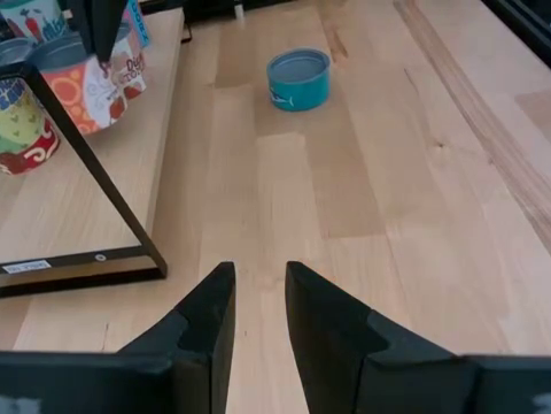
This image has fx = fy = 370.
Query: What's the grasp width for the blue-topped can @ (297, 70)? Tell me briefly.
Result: About 5.9cm.
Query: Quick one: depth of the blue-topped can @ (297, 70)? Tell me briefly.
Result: 38.7cm or so.
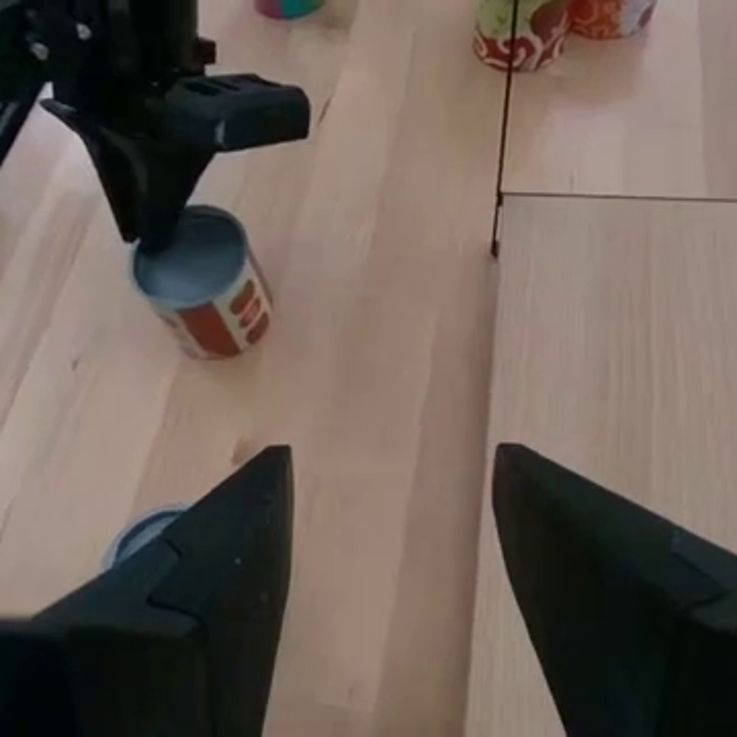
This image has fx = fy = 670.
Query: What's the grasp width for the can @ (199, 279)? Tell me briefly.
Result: About 5.4cm.
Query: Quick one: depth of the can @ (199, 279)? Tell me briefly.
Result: 32.1cm or so.
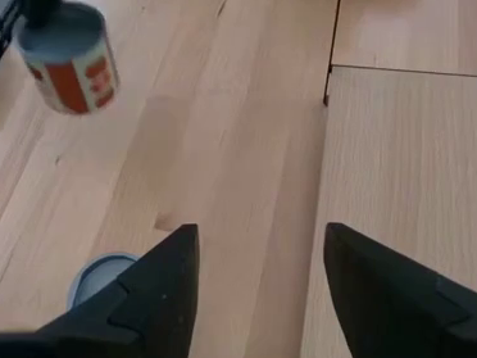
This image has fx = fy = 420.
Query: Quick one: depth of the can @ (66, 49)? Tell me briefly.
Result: 27.2cm or so.
